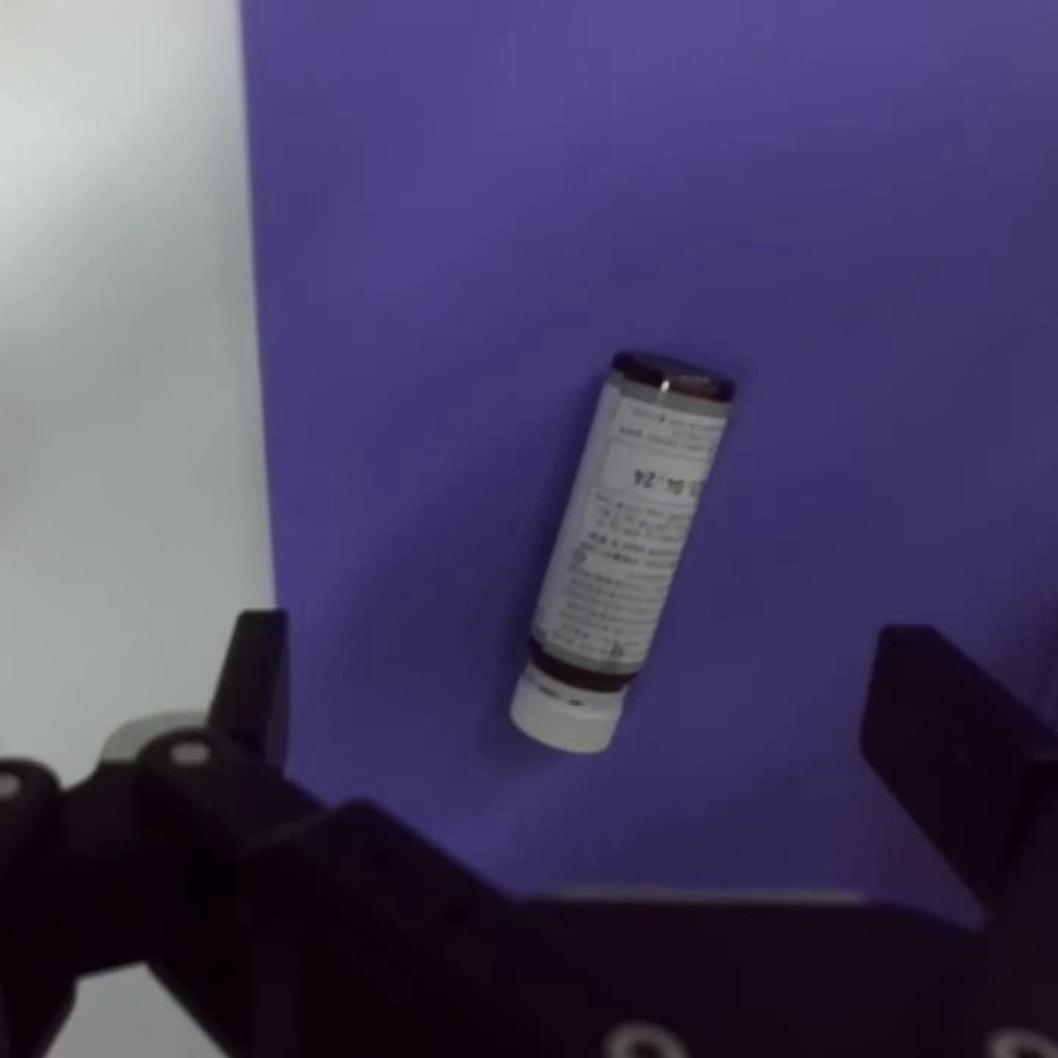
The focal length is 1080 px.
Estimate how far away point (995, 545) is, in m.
0.233
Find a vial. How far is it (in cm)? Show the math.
Pixel: (660, 420)
Edges: (554, 747), (678, 361)
Span in pixels = √((678 − 554)² + (747 − 361)²) = 405 px
Actual span ≈ 8.5 cm
Depth = focal length × actual span ÷ span in pixels = 1080 × 8.5 ÷ 405 = 22.7 cm
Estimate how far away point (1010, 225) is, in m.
0.211
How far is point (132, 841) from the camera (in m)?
0.111
